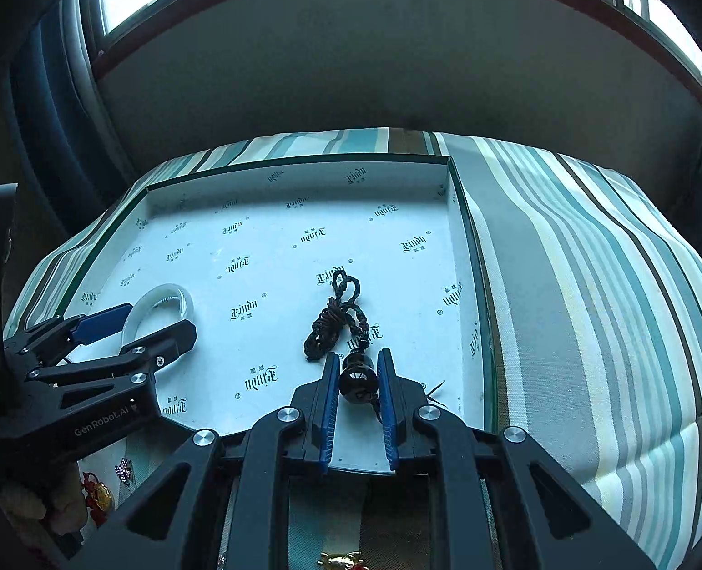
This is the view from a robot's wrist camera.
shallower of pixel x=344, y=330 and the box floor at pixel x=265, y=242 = pixel x=344, y=330
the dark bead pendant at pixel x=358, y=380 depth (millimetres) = 113
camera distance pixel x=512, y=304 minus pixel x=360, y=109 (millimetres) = -406
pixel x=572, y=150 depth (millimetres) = 510
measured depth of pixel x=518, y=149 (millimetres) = 324
